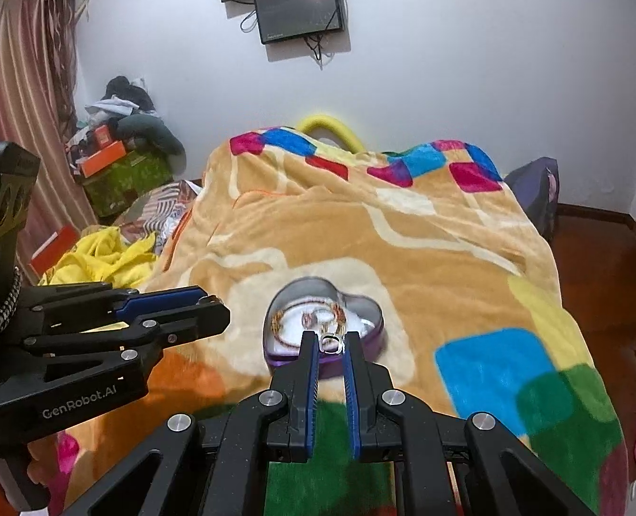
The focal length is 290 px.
Input: Could you check if the point at column 109, row 449 is closer to the camera than 0.08 m? Yes or no?
Output: No
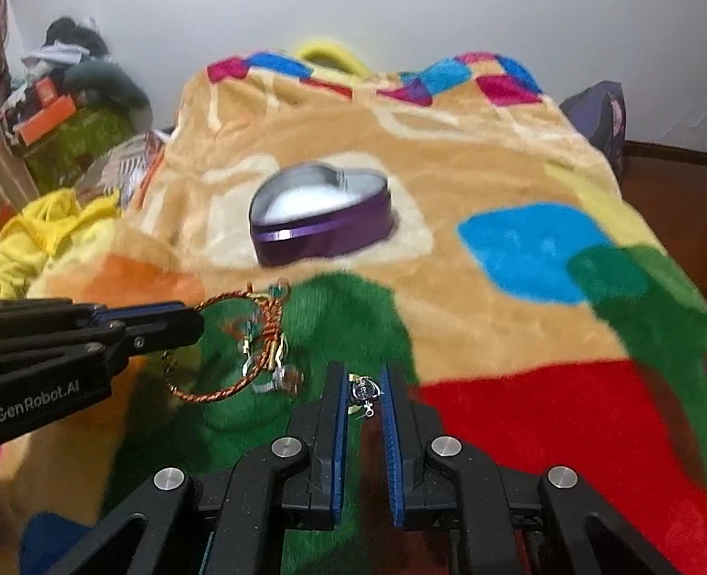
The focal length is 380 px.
Input: Could you check if the point at column 233, row 99 is closer to the camera than 0.26 m? Yes or no?
Output: No
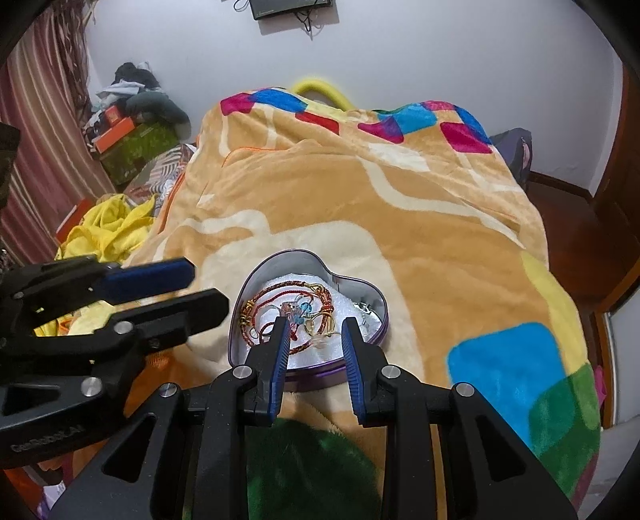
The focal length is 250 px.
Input: Could you check if the point at column 285, row 293 is closer to the camera than 0.1 m? Yes or no?
Output: No
